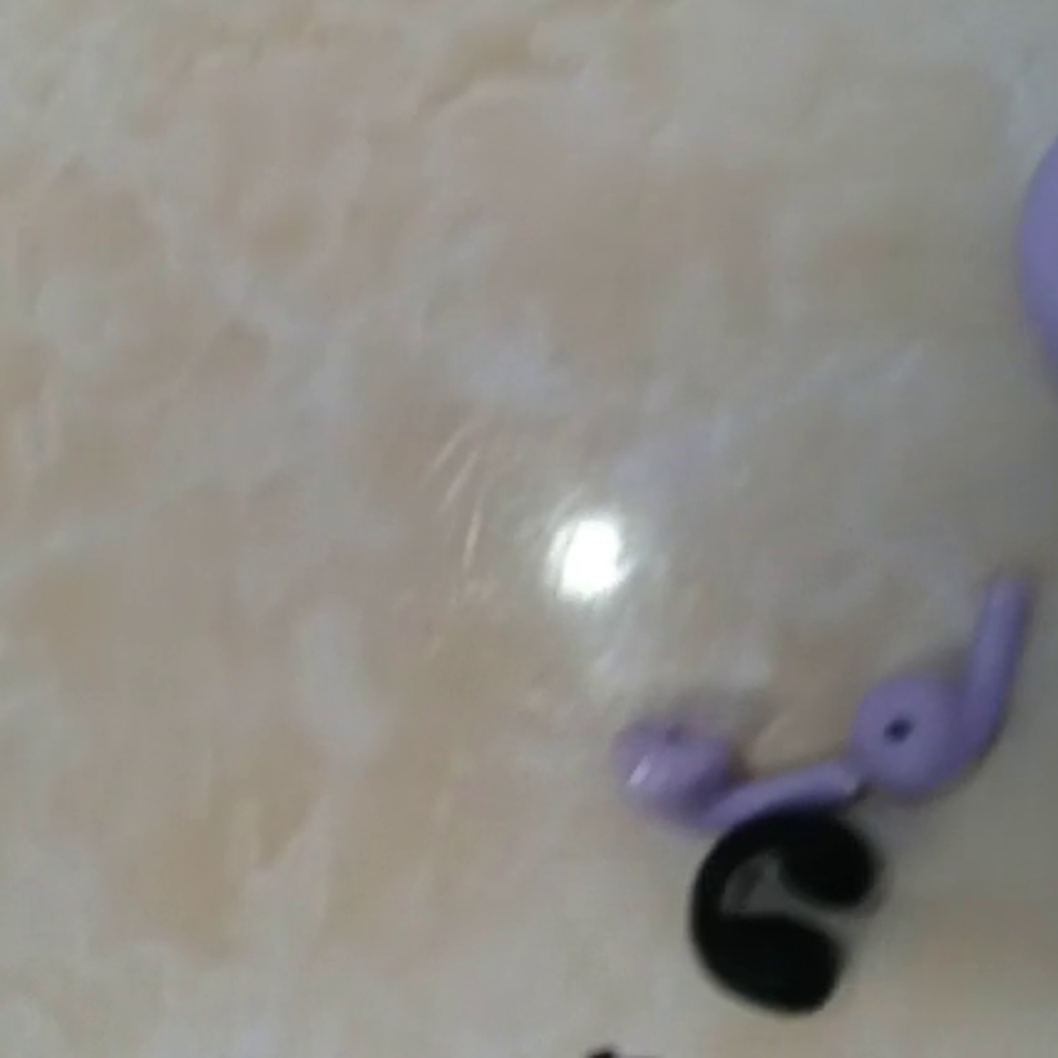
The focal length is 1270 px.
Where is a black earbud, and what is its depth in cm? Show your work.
Position in the image: (773, 959)
Endpoints: (739, 994), (813, 812)
Apparent size = sqrt((813 - 739)^2 + (994 - 812)^2) = 196 px
Real size ≈ 2.6 cm
Distance from the camera = focal length * real size / apparent size = 1270 * 2.6 / 196 = 16.8 cm
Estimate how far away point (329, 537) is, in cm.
20.5
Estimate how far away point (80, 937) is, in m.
0.205
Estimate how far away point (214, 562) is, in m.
0.212
